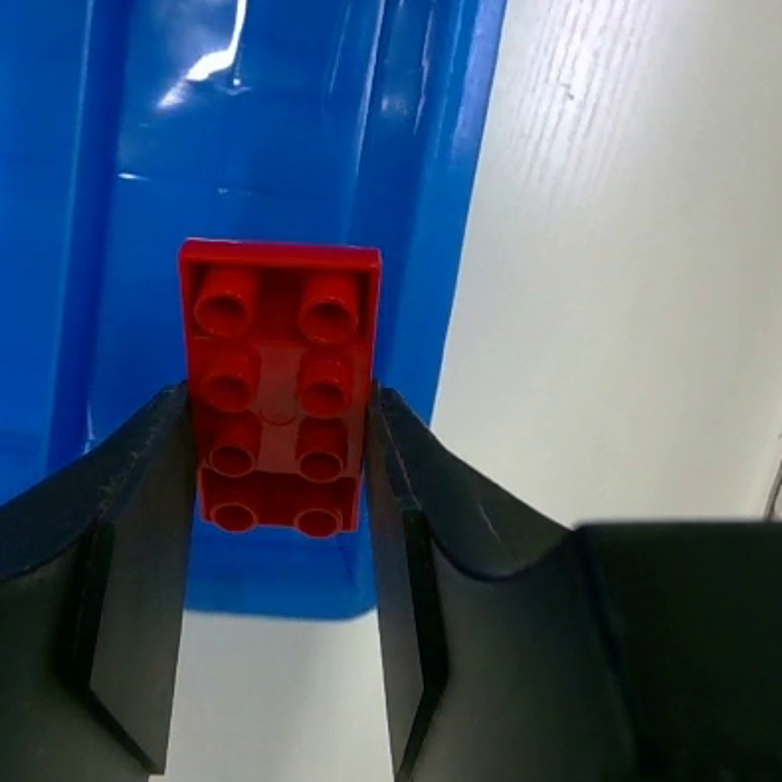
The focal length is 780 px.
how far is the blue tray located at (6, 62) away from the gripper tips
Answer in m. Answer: 0.153
